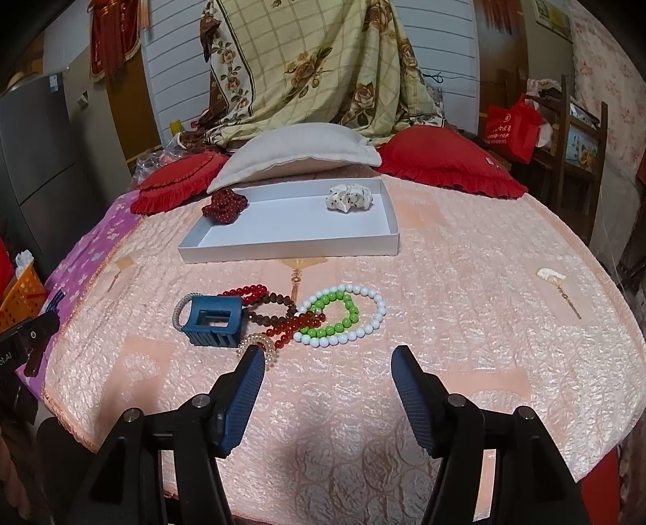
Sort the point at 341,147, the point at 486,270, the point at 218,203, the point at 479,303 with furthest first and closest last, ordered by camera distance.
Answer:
the point at 341,147 > the point at 218,203 > the point at 486,270 > the point at 479,303

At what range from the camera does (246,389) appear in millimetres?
84

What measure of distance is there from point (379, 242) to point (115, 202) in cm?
102.1

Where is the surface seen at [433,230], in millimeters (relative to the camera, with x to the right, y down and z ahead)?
(175, -54, 373)

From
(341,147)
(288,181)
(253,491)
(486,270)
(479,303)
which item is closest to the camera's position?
(253,491)

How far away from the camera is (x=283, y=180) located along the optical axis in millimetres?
608

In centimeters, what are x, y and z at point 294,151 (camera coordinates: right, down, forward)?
(-6.6, -25.6, 54.3)

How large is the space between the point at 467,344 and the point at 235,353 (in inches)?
9.40

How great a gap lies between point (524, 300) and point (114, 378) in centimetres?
52.8

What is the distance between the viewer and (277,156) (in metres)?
0.55

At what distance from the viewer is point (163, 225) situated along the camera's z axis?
1.692 feet

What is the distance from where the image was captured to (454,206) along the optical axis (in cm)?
43.7

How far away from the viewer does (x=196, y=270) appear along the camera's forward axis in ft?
1.17

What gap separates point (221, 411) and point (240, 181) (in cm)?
60.3

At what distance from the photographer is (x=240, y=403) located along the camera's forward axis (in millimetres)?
76

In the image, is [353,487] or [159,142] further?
[159,142]

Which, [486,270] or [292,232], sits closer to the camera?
[486,270]

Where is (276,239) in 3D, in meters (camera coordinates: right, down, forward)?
(-0.074, -0.036, 0.394)

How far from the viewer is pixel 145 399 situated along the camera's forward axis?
192mm

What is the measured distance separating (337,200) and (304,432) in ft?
1.14

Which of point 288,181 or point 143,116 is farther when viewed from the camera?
point 143,116

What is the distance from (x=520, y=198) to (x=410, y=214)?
1.146 feet

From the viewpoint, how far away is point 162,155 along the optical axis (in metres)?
0.96
